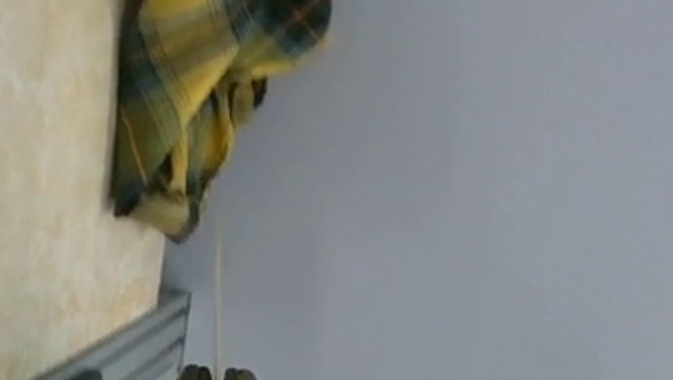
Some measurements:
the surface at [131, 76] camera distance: 57 cm
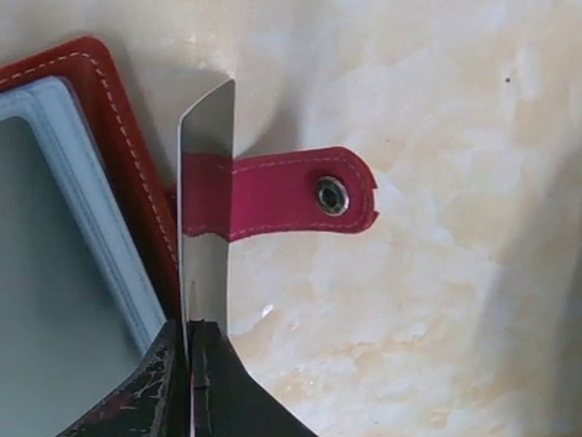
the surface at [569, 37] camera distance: 19 cm
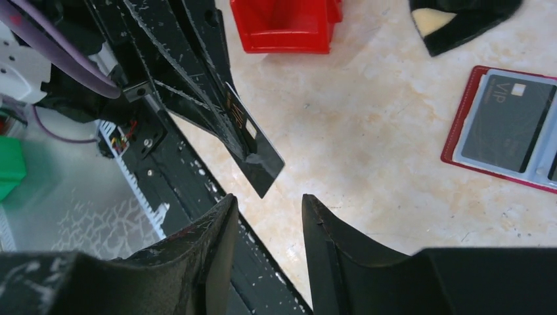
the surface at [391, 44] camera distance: 33 cm
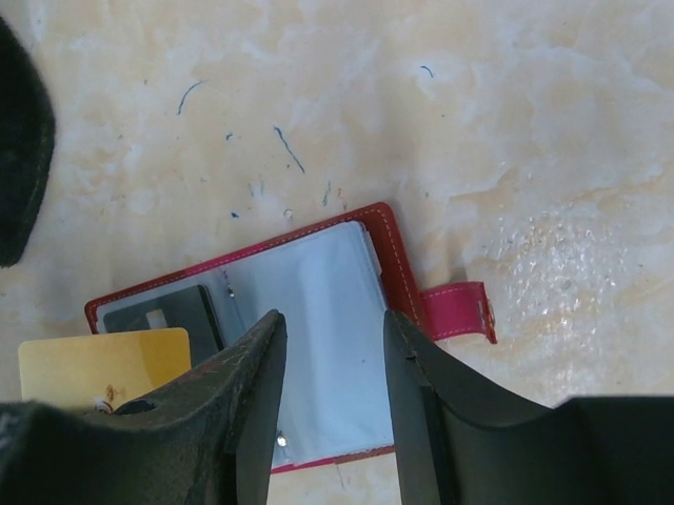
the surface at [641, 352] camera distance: 17 cm
